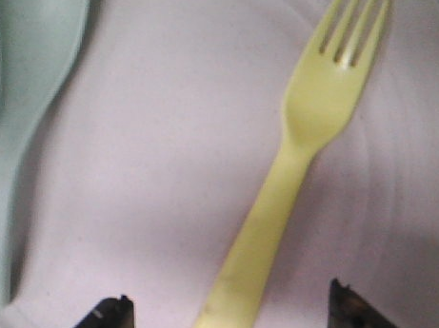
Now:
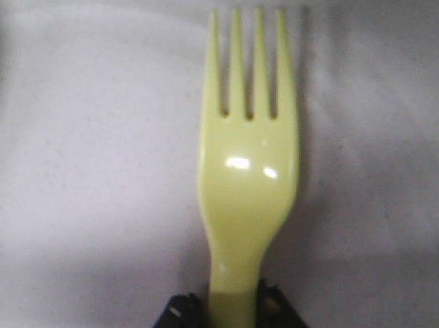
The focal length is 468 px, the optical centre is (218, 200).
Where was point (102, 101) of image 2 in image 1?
[182, 22]
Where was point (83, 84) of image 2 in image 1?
[171, 10]
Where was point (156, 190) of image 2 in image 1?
[211, 86]
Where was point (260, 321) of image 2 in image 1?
on the gripper
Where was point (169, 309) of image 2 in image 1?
on the gripper
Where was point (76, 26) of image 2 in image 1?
out of view
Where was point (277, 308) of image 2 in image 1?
on the gripper
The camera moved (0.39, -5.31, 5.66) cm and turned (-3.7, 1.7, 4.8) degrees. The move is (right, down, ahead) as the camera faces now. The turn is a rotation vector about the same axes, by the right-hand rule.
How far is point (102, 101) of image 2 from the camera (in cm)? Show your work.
In image 1: (182, 22)
Lens distortion: small
With the camera's turn undone = (182, 22) rotated by (3.7, -1.7, -4.8) degrees = (150, -10)
Parallax in y = -10 − 101 = -111 px
Pixels from centre = -10 − 200 = -210 px
Depth = (focal length × move down − pixels from centre × move ahead) / parallax = (468 × (-5.31) − (-210) × 5.66) / (-111) = (-2485.08 − (-1188.6)) / (-111) = -1296.48 / (-111) = 11.7 cm
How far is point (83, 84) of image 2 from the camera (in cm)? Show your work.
In image 1: (171, 10)
Lens distortion: small
With the camera's turn undone = (171, 10) rotated by (3.7, -1.7, -4.8) degrees = (138, -22)
Parallax in y = -22 − 84 = -106 px
Pixels from centre = -22 − 200 = -222 px
Depth = (focal length × move down − pixels from centre × move ahead) / parallax = (468 × (-5.31) − (-222) × 5.66) / (-106) = (-2485.08 − (-1256.52)) / (-106) = -1228.56 / (-106) = 11.6 cm
